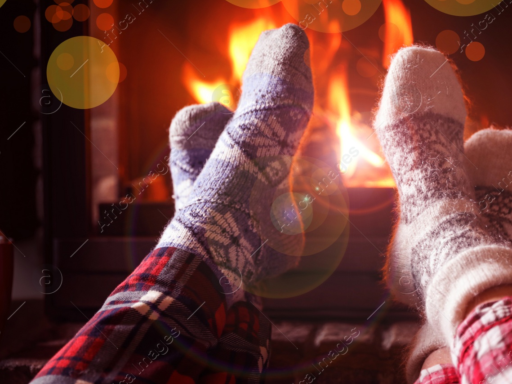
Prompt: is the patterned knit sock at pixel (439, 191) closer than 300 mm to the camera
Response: no

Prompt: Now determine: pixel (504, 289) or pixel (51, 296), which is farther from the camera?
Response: I'd go with pixel (51, 296).

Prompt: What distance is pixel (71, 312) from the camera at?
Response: Somewhere near 678 mm.

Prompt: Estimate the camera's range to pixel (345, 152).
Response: Close to 758 mm.

